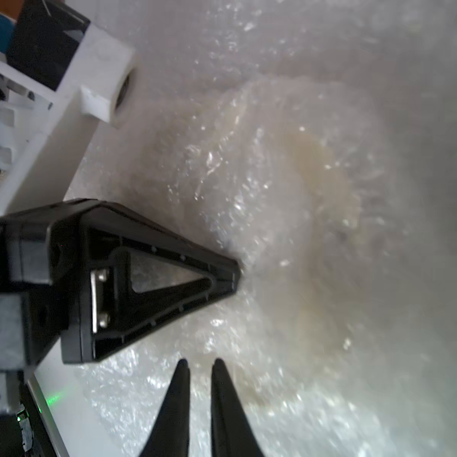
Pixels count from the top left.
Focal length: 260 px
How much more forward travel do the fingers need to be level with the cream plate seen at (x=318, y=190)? 4.0 centimetres
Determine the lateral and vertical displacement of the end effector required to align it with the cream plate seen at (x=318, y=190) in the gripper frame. Right: 4.9 centimetres, up: 5.2 centimetres
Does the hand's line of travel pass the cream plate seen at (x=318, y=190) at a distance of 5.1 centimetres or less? No
